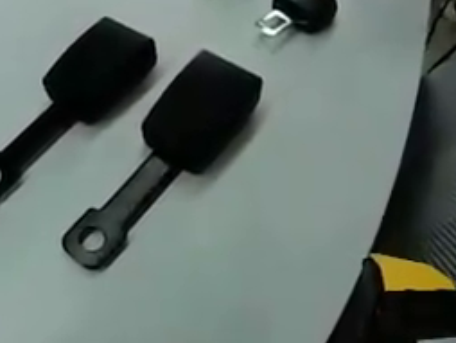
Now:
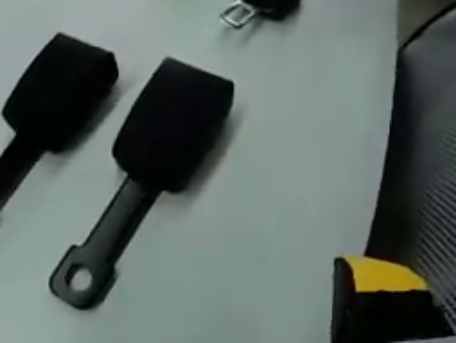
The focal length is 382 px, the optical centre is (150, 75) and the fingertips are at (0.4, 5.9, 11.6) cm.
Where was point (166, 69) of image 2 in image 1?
[200, 60]
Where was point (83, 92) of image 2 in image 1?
[121, 72]
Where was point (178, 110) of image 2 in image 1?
[208, 98]
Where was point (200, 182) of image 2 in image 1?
[221, 166]
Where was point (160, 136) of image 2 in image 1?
[188, 120]
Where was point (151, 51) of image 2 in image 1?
[189, 43]
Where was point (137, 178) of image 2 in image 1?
[161, 155]
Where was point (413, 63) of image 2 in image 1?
[436, 84]
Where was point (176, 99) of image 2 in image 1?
[207, 88]
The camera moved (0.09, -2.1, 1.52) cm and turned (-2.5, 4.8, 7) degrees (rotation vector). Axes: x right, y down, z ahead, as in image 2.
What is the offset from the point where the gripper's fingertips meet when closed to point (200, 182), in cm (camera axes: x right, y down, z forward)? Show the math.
Match in image 1: (221, 166)
Lens distortion: small
With the camera's turn undone = (221, 166) rotated by (2.5, -4.8, -7) degrees = (197, 140)
Disparity in y = 140 - 182 = -42 px
Pixels from centre = 140 - 75 = 65 px
Depth = (focal length * move down - pixels from centre * move ahead) / disparity = (382 * (-2.1) - 65 * 1.52) / (-42) = (-802.2 - 98.8) / (-42) = -901 / (-42) = 21.5 cm
Right of the camera: about 2.9 cm
Down from the camera: about 6.2 cm
From the fingertips = (right, down, depth) - fingertips = (2.9, 6.2, 21.5) - (0.4, 5.9, 11.6) = (2.5, 0.3, 9.9) cm
Between the fingers? no
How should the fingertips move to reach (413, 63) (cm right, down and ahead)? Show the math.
Match in image 1: (436, 84)
Lens distortion: too large to triangulate
Depth: about 25.6 cm
Right of the camera: about 21.3 cm
Down from the camera: about -1.0 cm
From the fingertips = (right, down, depth) - fingertips = (21.3, -1.0, 25.6) - (0.4, 5.9, 11.6) = (20.9, -6.9, 14.0) cm
Between the fingers? no
